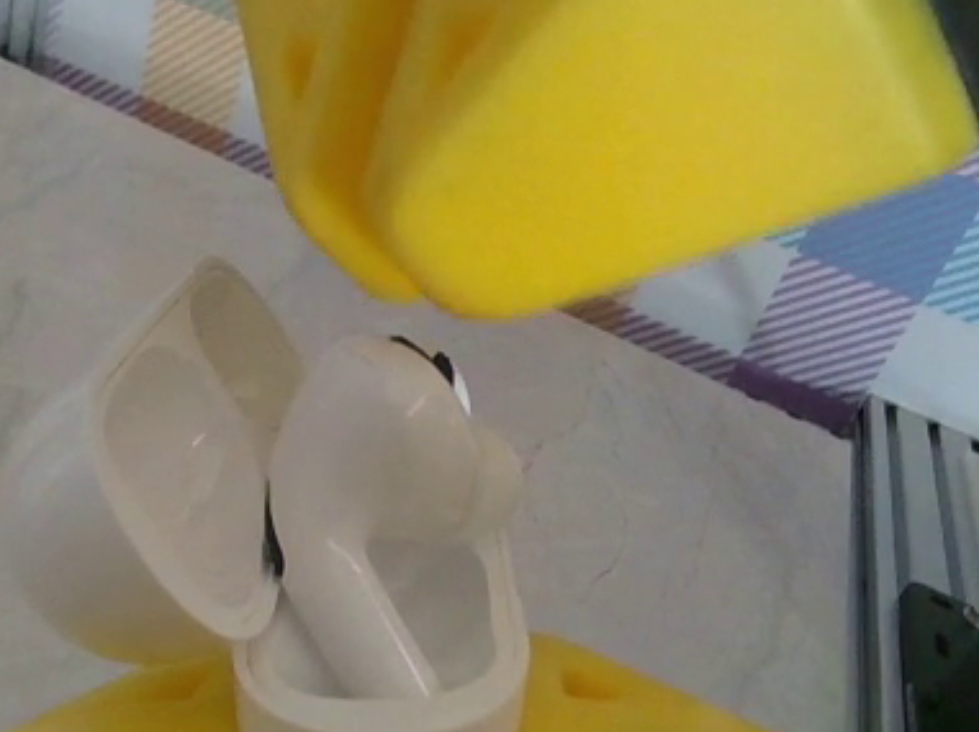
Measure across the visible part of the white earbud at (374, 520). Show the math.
Real size: about 2.2 cm
Opposite edges: (321, 650), (438, 368)
Apparent size = sqrt((438 - 321)^2 + (650 - 368)^2) = 305 px
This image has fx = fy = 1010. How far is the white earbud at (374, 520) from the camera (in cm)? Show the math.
Depth = focal length * real size / apparent size = 1010 * 2.2 / 305 = 7.3 cm
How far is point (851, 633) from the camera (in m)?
0.487
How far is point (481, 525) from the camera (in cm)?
7.6
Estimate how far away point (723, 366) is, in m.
0.743
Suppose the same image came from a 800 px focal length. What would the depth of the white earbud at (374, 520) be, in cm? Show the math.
Depth = focal length * real size / apparent size = 800 * 2.2 / 305 = 5.8 cm
